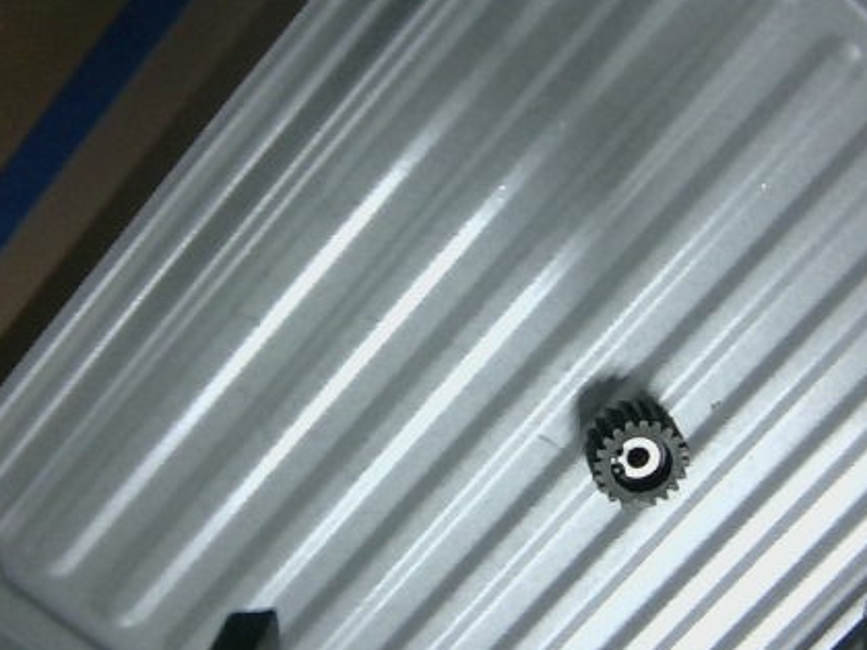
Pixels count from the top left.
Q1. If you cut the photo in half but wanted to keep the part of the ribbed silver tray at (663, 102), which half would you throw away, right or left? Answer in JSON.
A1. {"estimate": "left"}

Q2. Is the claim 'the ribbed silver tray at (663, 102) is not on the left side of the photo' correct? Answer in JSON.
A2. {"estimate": "yes"}

